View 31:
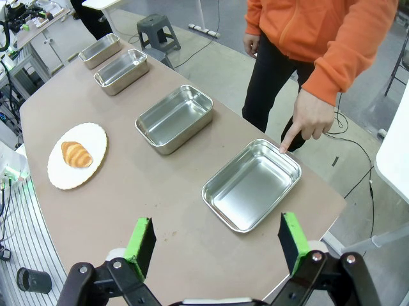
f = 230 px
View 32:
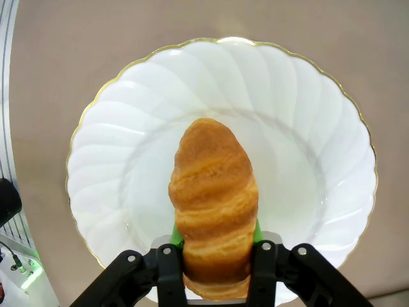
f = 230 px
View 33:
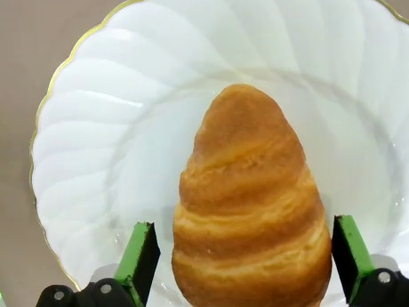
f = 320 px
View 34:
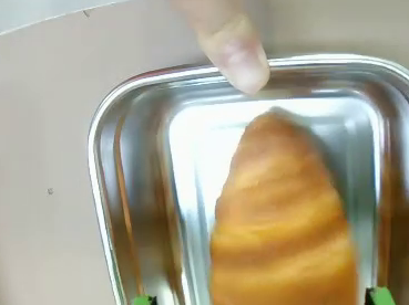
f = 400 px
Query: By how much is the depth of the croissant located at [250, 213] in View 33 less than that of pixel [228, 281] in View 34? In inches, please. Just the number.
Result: 1.8
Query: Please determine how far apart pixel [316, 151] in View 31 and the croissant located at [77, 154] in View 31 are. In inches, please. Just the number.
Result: 54.4
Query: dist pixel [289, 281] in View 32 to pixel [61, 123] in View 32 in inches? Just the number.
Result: 6.7
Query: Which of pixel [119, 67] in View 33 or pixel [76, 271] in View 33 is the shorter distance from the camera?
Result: pixel [119, 67] in View 33
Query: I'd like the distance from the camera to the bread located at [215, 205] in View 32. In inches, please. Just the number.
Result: 4.0
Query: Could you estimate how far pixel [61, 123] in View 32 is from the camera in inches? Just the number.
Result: 5.6
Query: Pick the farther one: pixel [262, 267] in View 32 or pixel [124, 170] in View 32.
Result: pixel [124, 170] in View 32
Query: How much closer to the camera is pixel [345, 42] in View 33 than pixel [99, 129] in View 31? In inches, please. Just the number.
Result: 20.6
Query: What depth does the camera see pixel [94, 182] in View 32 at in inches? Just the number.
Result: 5.6
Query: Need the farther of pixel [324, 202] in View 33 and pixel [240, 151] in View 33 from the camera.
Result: pixel [324, 202] in View 33
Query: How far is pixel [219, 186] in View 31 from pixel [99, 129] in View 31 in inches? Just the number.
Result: 15.7
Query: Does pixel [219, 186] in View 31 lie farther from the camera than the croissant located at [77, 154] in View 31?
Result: no
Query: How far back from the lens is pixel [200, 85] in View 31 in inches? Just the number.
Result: 77.1
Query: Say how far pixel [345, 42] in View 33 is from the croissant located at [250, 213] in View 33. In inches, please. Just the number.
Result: 2.8
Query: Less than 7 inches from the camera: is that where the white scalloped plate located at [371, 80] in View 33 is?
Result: yes
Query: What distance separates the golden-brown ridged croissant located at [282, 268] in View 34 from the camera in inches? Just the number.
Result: 5.5
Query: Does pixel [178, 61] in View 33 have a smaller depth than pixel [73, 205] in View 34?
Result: yes
